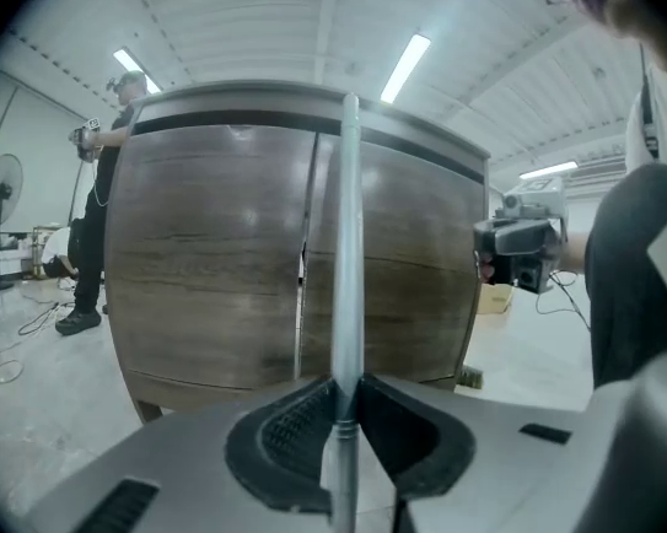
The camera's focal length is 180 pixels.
Which of these two is further from the camera: the spot at <209, 183>, the spot at <500, 327>?
1: the spot at <500, 327>
2: the spot at <209, 183>
1: the spot at <500, 327>
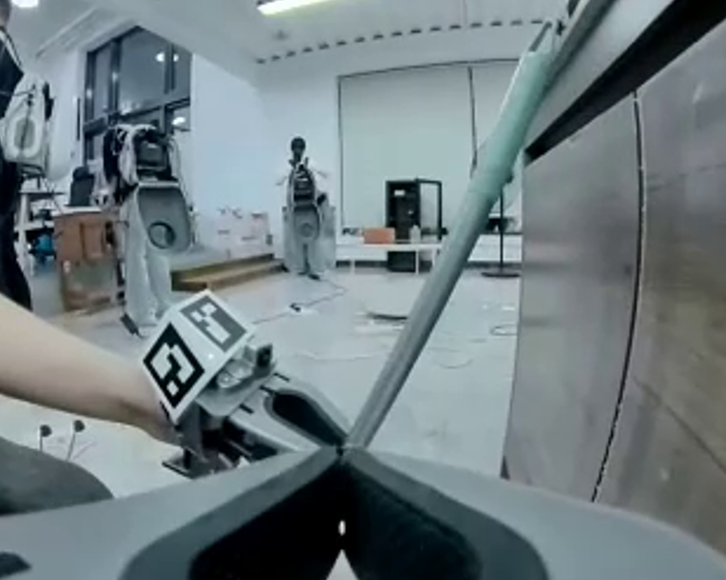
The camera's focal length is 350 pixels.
Which of these two is further from the camera: the spot at <579, 217>, the spot at <339, 376>?
1: the spot at <339, 376>
2: the spot at <579, 217>
1: the spot at <339, 376>
